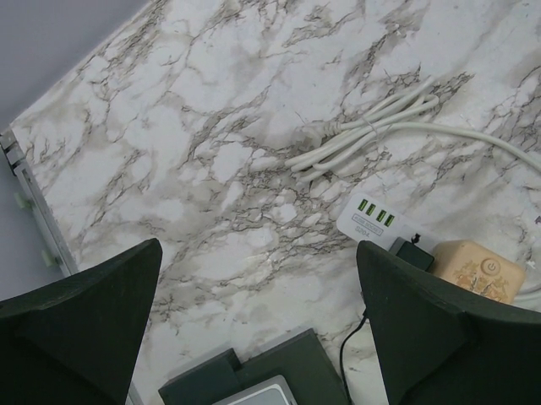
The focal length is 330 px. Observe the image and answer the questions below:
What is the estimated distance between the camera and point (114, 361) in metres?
0.106

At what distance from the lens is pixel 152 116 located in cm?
44.7

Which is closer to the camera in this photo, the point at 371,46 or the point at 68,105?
the point at 371,46

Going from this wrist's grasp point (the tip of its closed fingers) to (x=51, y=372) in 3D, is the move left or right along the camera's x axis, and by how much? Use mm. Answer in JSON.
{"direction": "left", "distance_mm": 45}

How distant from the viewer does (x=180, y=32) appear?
0.445 m

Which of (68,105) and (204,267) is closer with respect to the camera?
(204,267)

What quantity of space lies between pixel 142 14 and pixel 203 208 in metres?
0.291

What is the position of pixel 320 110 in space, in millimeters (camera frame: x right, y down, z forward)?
(57, -116, 398)

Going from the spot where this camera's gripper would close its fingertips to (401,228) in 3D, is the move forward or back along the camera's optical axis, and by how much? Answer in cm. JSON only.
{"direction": "forward", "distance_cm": 19.3}

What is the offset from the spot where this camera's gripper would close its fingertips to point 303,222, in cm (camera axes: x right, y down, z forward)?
(4.3, 0.0, 24.6)

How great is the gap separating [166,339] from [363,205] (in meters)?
0.299

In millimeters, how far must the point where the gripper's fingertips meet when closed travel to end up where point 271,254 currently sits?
255

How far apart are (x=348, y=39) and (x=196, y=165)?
24.3 cm

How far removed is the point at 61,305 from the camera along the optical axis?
0.079m

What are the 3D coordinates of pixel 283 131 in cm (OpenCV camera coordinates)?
(1.3, -9.2, 40.6)

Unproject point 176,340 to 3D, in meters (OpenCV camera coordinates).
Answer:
(-0.124, 0.172, 0.422)

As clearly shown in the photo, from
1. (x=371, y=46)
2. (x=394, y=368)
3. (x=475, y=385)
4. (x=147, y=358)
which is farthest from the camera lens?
(x=147, y=358)

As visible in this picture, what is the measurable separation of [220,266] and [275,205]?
0.103 meters

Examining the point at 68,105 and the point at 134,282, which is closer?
the point at 134,282

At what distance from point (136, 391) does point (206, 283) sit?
17.5 cm

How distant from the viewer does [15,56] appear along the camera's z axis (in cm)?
42.7

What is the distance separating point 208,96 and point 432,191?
0.976 feet

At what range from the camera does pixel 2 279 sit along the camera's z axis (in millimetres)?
423

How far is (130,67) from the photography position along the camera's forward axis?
1.507ft

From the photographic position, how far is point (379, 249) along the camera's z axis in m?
0.129

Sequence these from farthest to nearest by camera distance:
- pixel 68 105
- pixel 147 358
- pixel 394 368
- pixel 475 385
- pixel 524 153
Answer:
pixel 68 105 > pixel 147 358 > pixel 524 153 > pixel 394 368 > pixel 475 385

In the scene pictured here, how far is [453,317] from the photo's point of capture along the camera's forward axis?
0.070 meters
